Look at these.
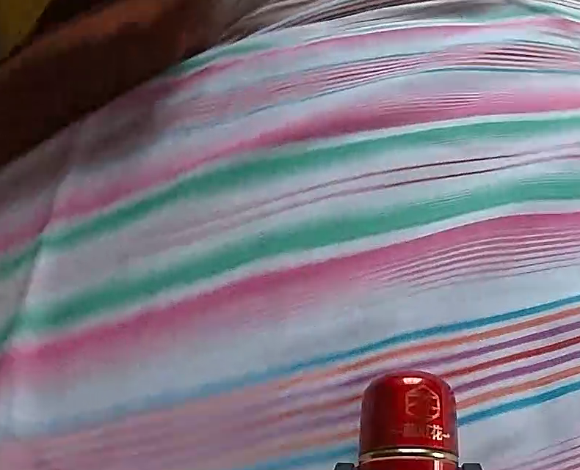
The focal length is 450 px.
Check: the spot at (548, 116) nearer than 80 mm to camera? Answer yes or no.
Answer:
No.
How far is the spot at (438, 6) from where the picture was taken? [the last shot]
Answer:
Roughly 295 mm from the viewpoint.
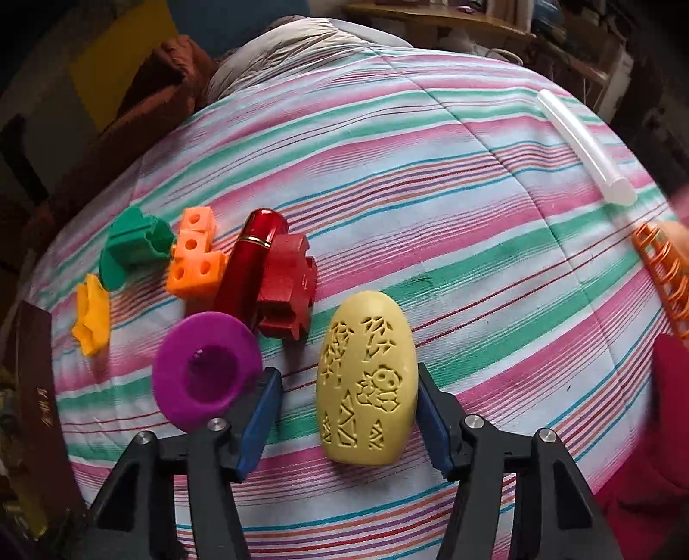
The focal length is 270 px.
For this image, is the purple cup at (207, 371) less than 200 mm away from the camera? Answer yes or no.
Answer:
Yes.
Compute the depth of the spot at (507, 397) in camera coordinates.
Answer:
About 104 mm.
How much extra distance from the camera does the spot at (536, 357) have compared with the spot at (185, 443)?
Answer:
My estimate is 42 mm.
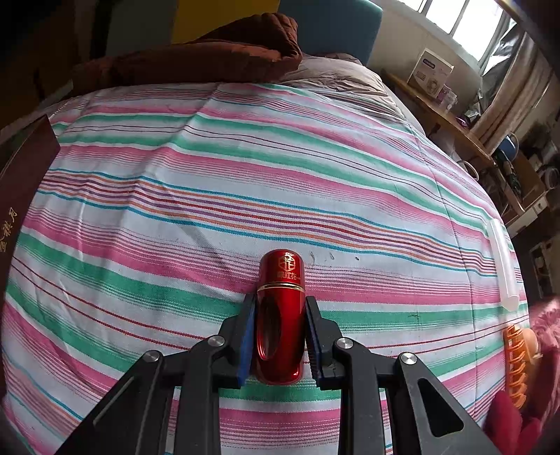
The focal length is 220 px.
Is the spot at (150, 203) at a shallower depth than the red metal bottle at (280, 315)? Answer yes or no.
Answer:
No.
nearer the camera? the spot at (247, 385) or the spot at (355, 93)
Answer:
Closer: the spot at (247, 385)
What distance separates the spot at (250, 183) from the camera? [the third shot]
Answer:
It's about 162 mm away.
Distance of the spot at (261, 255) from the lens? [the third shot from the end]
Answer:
Maybe 170 mm.
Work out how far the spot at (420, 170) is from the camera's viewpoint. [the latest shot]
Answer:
Approximately 242 mm.
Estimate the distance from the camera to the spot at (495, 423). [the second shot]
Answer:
100 mm, roughly.
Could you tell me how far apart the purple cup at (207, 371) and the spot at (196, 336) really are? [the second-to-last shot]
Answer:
They're about 15 mm apart.
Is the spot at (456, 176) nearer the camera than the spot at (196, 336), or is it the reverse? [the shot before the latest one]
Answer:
The spot at (196, 336) is closer to the camera.
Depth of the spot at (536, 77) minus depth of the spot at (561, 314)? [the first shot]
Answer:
by 89 mm
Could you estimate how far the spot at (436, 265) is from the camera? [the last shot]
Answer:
About 167 mm from the camera.
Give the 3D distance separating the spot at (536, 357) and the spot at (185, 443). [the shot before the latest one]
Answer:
157 mm or so.
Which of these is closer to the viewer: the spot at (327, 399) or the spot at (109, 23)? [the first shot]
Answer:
Looks like the spot at (327, 399).
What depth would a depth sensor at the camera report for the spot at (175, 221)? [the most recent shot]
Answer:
Roughly 134 mm.
